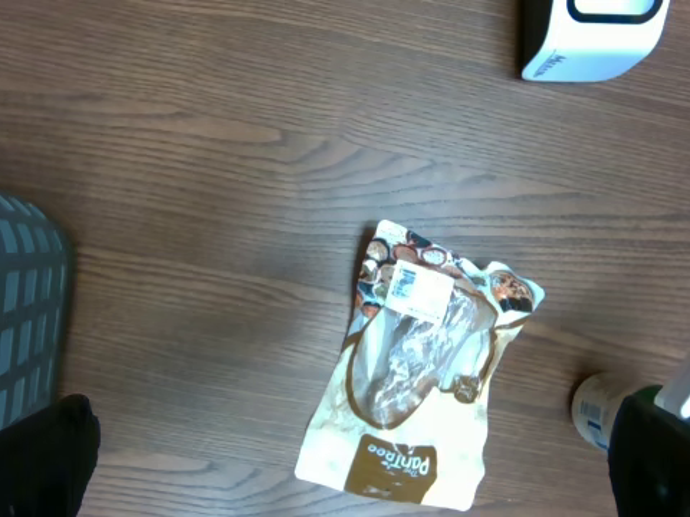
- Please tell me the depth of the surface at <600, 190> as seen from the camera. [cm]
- 41.6 cm
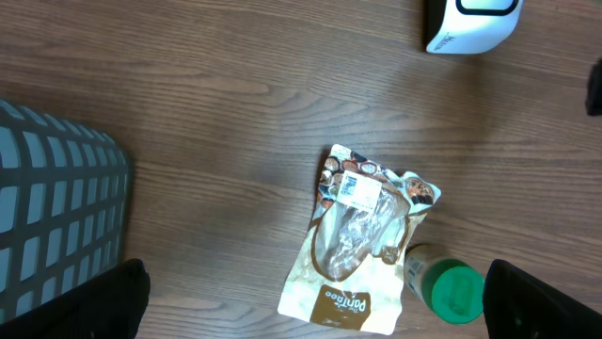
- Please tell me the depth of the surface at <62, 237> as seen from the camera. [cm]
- 22.9 cm
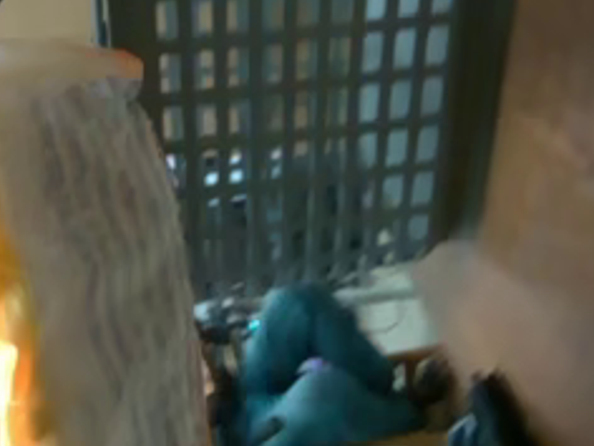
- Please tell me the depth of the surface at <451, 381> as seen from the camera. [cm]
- 70.0 cm
